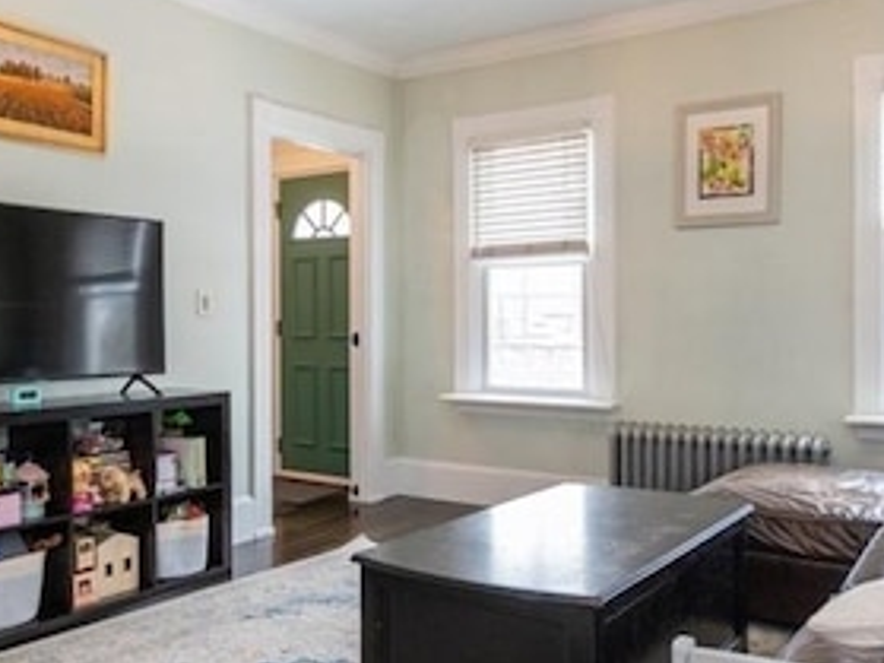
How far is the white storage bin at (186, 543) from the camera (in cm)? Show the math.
Opposite edges: (181, 518), (181, 579)
Real size ≈ 24.8 cm
Size in pixels = 579 − 518 = 61 px
Focal length ≈ 880 px
Depth = focal length × real size / size in pixels = 880 × 24.8 / 61 = 357.8 cm
